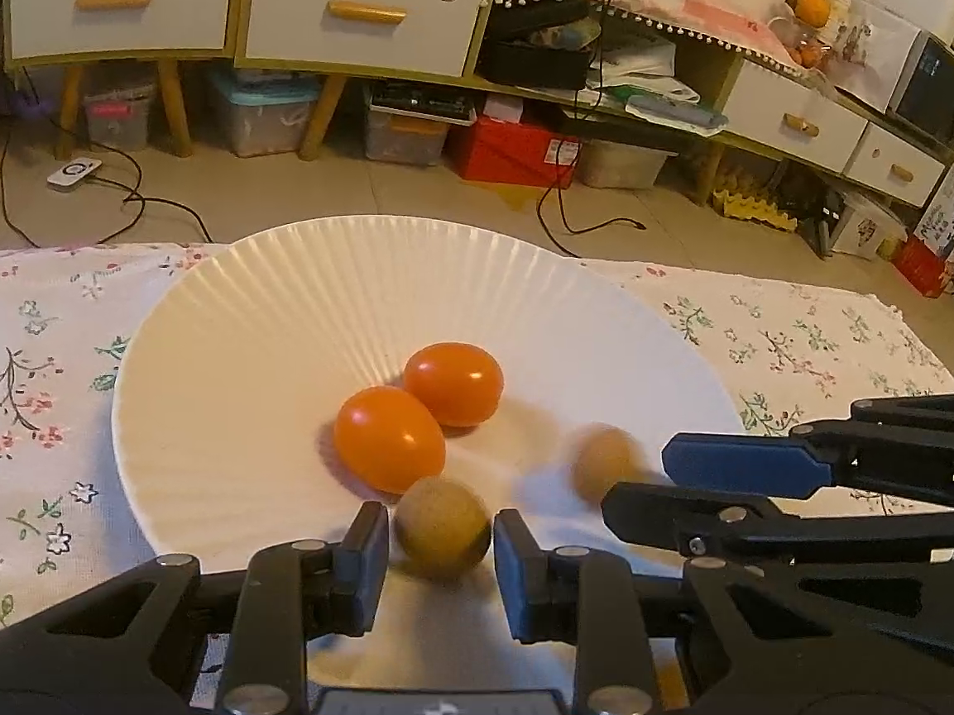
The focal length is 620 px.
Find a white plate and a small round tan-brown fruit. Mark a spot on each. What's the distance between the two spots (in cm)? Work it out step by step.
White plate: at (235, 379), depth ≈ 19.3 cm
Small round tan-brown fruit: at (442, 525), depth ≈ 15.0 cm
Difference across the image ≈ 7.6 cm
Depth difference = 19.3 − 15.0 = 4.3 cm
Straight-line distance = √(difference across the image² + depth difference²) = √(7.6² + 4.3²) = 8.7 cm
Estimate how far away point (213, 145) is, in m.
0.988
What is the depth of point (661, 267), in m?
0.365
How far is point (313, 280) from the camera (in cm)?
23.2
